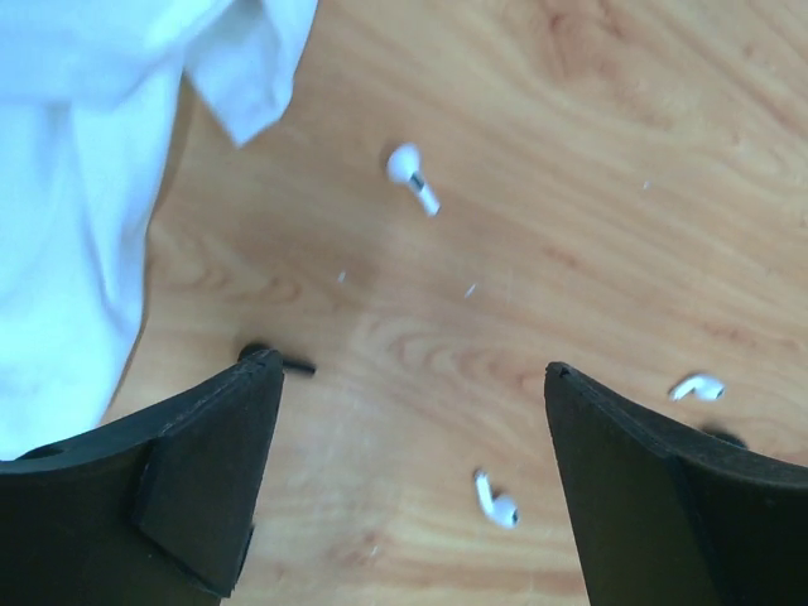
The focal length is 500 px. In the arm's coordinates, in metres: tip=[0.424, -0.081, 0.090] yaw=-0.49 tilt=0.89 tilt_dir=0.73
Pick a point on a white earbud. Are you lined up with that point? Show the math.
White earbud: at (500, 510)
Spot straight below the gripper: (345, 338)
Gap right in the image ~ 0.084 m
Gap up in the image ~ -0.092 m
Image right, in the arm's axes = (cos(yaw), sin(yaw)) = (cos(-0.49), sin(-0.49)) = (0.882, -0.471)
Image up, in the arm's axes = (-sin(yaw), cos(yaw)) = (0.471, 0.882)
Move = gap right * image right + gap up * image up = 0.084 * (0.882, -0.471) + (-0.092) * (0.471, 0.882) = (0.031, -0.121) m
New position = tip + move = (0.424, -0.081) + (0.031, -0.121) = (0.455, -0.202) m
Length of the move = sqrt(0.031**2 + (-0.121)**2) = 0.125 m
Lined up (within 0.02 m)? 0.125 >= 0.02, so no
